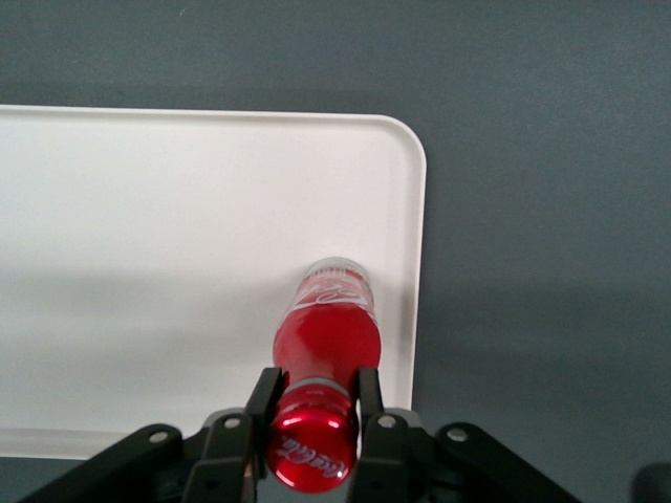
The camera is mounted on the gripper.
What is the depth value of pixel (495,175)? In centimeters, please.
It's 29.0 cm away.
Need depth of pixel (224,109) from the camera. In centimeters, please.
Looks like 28.2 cm.
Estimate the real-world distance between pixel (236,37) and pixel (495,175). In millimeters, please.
I get 205 mm.
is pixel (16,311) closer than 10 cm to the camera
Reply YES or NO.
NO
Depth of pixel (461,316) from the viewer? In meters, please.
That's 0.307 m.
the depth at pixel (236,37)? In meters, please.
Somewhere near 0.275 m.
